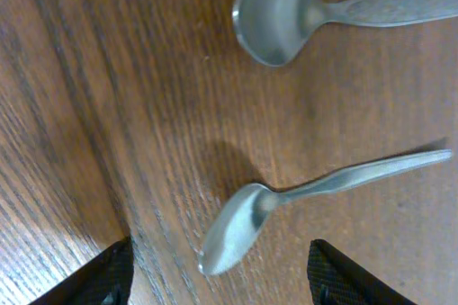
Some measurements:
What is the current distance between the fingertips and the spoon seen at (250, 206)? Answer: 2.4cm
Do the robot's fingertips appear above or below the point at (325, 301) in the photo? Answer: above
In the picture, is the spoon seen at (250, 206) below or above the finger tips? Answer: above
